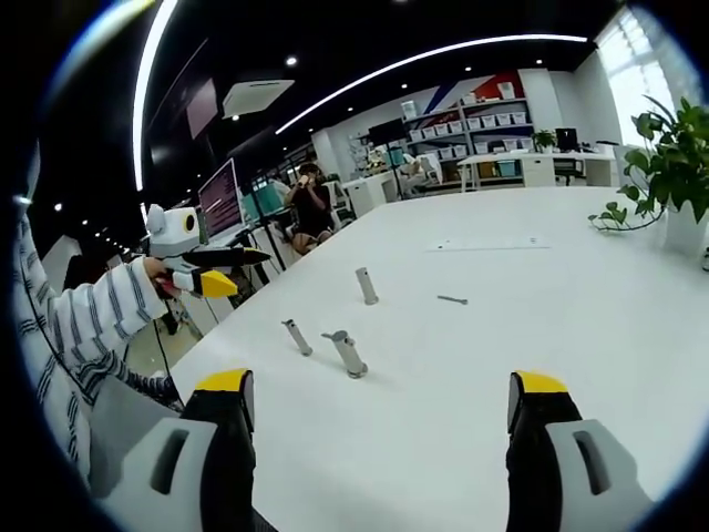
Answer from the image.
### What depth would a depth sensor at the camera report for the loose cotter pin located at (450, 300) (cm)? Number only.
35.1

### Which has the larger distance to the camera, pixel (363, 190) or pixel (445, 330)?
pixel (363, 190)

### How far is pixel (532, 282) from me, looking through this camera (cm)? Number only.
31.5

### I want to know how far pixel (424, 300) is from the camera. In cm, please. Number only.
37.2

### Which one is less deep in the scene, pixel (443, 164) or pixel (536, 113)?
pixel (536, 113)

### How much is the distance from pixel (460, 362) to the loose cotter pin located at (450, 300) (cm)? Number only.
12.5

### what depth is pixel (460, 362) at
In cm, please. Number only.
24.4

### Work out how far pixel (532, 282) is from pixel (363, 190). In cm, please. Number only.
342.4

